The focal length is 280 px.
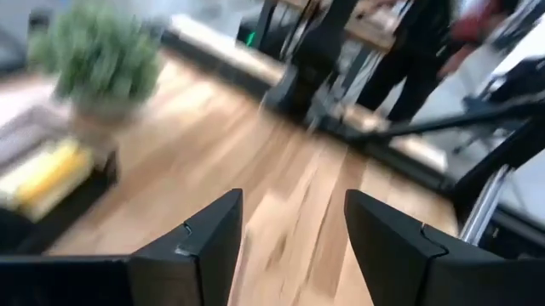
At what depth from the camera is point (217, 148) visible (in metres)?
0.44

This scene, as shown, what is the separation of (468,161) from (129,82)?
2.98 metres

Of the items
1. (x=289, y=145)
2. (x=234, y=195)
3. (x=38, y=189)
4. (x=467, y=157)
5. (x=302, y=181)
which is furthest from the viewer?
(x=467, y=157)

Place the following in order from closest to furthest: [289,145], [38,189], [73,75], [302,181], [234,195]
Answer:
[234,195] < [38,189] < [73,75] < [302,181] < [289,145]

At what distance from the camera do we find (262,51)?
1700mm

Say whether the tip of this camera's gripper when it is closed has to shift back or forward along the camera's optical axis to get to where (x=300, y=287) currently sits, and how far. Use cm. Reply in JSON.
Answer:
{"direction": "forward", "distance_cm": 20.9}

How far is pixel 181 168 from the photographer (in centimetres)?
38.8

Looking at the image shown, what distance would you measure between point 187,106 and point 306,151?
0.23 m

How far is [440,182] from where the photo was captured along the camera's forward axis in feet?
1.78

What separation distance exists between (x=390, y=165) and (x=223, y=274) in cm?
53.0

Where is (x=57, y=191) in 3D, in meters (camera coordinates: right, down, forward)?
(-0.227, 0.038, 0.284)

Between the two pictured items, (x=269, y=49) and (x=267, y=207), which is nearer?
(x=267, y=207)

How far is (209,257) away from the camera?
2.52 inches

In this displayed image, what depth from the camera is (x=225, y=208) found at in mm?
85

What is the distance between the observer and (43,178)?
0.27 meters

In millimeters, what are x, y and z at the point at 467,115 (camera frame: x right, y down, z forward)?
(315, -66, 444)

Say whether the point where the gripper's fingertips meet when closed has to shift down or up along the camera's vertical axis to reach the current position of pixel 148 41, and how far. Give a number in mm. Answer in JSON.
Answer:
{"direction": "up", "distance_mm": 169}

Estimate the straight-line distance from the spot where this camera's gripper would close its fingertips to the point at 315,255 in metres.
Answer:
0.27

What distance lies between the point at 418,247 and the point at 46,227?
31.7cm

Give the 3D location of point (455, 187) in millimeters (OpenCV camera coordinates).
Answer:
(342, 61, 517)

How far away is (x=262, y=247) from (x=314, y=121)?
0.30 metres

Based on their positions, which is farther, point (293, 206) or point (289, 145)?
point (289, 145)

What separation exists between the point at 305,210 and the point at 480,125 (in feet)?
1.04

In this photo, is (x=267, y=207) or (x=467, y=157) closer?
(x=267, y=207)

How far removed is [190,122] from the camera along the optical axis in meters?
0.46

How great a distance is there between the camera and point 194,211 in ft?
1.14

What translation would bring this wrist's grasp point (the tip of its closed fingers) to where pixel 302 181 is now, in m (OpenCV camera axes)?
(0.036, 0.023, 0.339)
